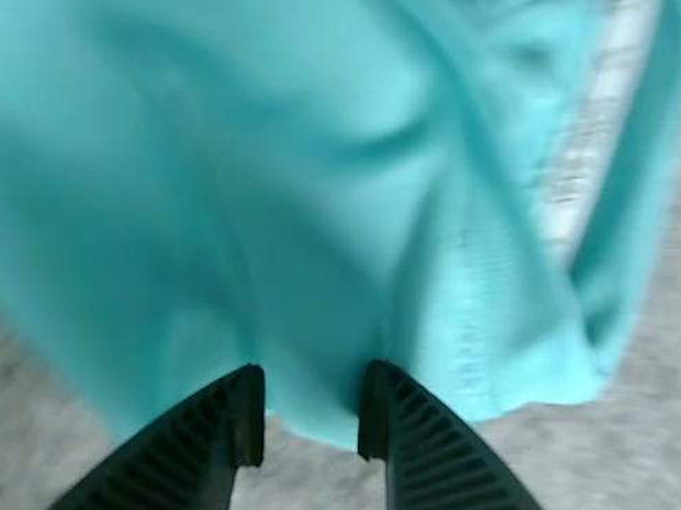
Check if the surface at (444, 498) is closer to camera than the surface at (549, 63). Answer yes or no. yes
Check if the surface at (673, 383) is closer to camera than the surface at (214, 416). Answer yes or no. no
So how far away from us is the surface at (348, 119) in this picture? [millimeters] 136
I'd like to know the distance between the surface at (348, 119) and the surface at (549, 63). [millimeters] 46
